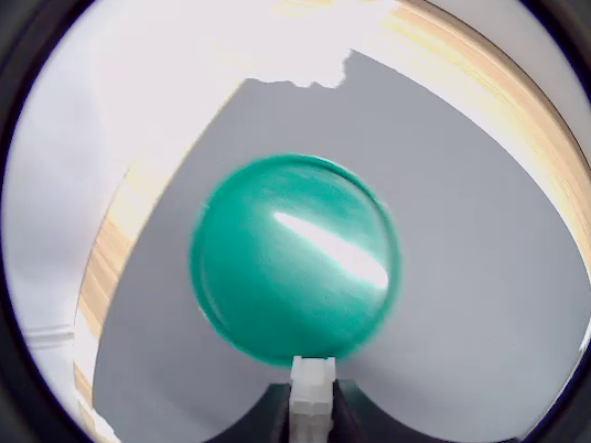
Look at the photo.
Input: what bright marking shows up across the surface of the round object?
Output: a white streak of glare
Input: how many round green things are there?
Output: there's just one round green thing.
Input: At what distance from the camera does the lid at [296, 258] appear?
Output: Approximately 12.4 centimetres
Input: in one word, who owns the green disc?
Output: unknown
